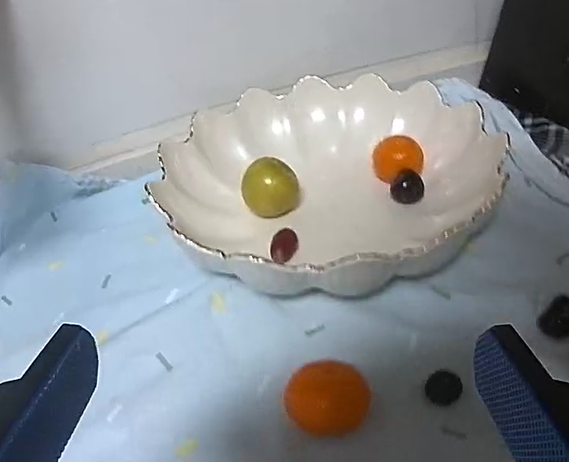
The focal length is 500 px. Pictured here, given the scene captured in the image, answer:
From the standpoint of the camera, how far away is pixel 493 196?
31.1cm

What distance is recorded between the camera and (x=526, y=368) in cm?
9.2

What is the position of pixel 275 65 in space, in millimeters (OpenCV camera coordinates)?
(-9, -170, 498)

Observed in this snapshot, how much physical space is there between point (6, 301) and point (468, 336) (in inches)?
14.50

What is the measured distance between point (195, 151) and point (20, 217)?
189 millimetres

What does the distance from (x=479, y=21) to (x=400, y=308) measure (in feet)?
1.36

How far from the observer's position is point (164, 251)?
1.361ft

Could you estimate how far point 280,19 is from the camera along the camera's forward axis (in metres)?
0.47

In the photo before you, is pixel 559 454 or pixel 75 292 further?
pixel 75 292

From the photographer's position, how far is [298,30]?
19.06 inches

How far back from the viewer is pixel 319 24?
0.49m

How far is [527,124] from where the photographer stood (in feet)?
1.59

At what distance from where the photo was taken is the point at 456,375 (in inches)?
10.70

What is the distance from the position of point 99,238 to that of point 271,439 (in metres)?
0.26

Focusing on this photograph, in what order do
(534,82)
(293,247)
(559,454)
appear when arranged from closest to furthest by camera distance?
(559,454)
(293,247)
(534,82)

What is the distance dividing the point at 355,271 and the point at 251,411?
0.338 feet

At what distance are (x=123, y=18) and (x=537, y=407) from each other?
0.45 metres

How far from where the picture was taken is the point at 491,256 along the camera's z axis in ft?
1.15

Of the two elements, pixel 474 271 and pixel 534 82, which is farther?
pixel 534 82

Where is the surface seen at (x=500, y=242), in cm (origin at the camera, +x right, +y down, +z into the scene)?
(16.5, 1.1, 36.1)

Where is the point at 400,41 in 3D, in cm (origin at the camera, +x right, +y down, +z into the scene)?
(13.3, -21.4, 53.0)

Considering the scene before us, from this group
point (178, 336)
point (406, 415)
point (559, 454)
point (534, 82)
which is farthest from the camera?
point (534, 82)
